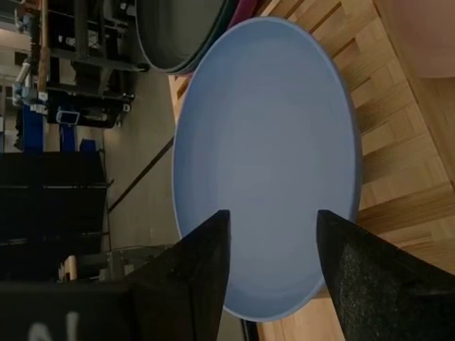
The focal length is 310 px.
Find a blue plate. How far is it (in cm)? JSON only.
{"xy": [266, 147], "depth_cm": 21.8}
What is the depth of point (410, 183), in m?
0.147
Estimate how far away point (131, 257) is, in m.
2.466
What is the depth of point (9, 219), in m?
3.384
